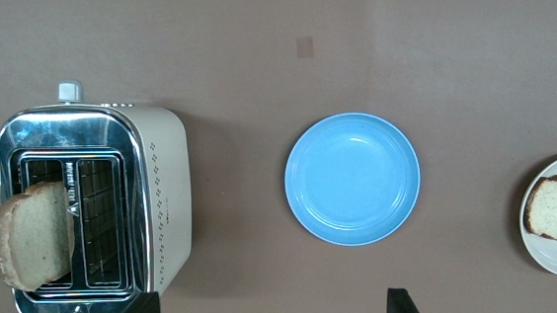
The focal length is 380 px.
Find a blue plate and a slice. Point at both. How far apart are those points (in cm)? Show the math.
Blue plate: at (353, 169), depth ≈ 57.4 cm
Slice: at (33, 226), depth ≈ 37.7 cm
Gap across the image ≈ 34.8 cm
Depth gap = 57.4 - 37.7 = 19.7 cm
Distance = √(gap across the image² + depth gap²) = √(34.8² + 19.7²) = 40.0 cm
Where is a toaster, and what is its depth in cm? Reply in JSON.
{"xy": [118, 155], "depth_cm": 39.1}
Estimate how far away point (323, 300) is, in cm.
60.6
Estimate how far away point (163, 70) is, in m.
0.559
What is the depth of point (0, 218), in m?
0.353
